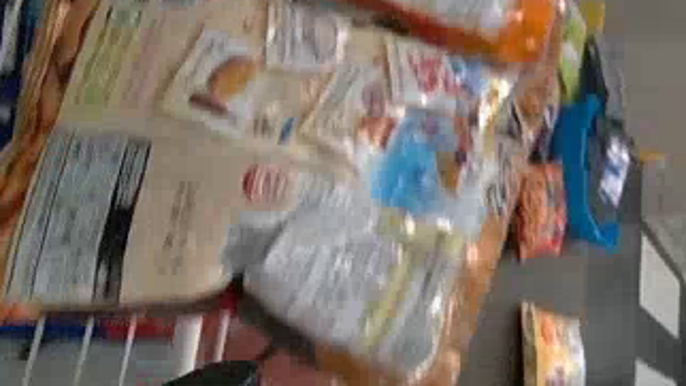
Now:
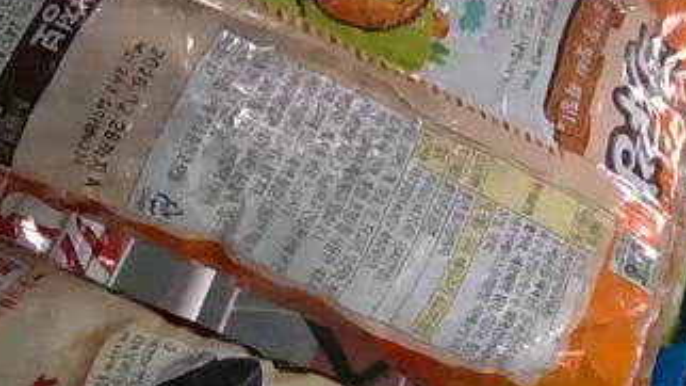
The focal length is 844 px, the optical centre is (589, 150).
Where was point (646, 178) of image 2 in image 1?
out of view
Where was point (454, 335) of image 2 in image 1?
[449, 5]
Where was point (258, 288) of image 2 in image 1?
out of view
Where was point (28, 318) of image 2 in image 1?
out of view
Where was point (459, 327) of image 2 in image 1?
out of view
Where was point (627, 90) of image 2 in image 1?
out of view
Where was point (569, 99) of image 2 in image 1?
out of view
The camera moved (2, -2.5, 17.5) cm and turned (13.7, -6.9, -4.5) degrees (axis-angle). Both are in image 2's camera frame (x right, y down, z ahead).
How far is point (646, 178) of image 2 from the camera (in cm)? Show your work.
Match in image 1: out of view, so can't triangulate
Depth by eye ~ 25.6 cm
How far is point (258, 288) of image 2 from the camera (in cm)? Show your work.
Match in image 1: out of view, so can't triangulate
Depth by eye ~ 21.6 cm
